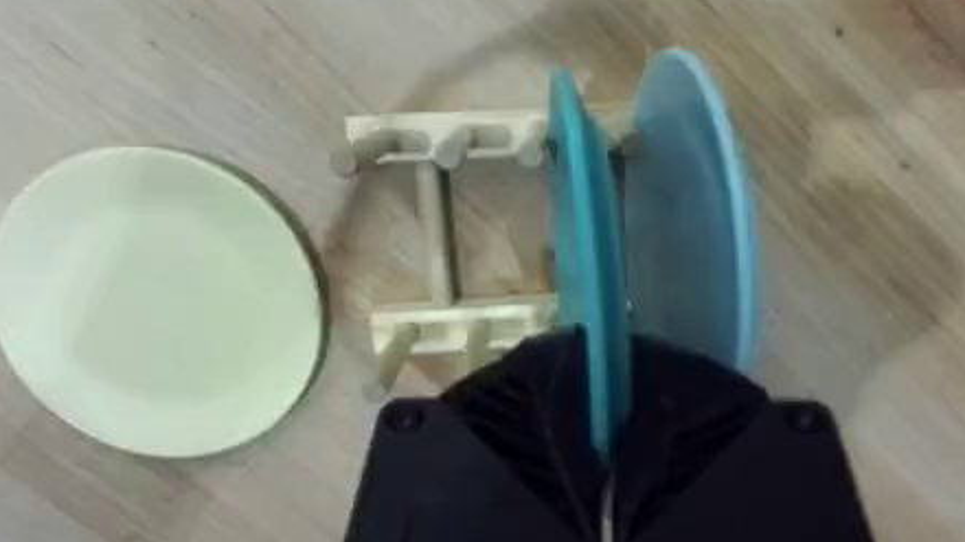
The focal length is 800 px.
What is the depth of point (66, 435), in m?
0.306
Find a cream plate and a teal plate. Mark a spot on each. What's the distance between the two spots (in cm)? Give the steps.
Cream plate: pixel (154, 295), depth ≈ 28.9 cm
Teal plate: pixel (593, 183), depth ≈ 17.4 cm
Difference across the image ≈ 16.1 cm
Depth difference = 28.9 - 17.4 = 11.5 cm
Straight-line distance = √(difference across the image² + depth difference²) = √(16.1² + 11.5²) = 19.8 cm
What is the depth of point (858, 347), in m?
0.310
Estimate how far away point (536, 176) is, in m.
0.285
